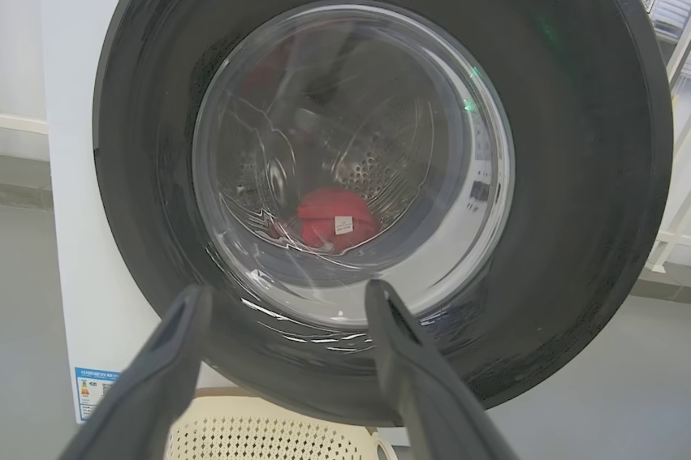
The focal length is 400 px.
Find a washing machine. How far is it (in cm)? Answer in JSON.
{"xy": [352, 112], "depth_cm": 43.3}
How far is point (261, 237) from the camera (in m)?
0.489
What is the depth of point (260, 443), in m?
0.538
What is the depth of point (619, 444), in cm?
70.5
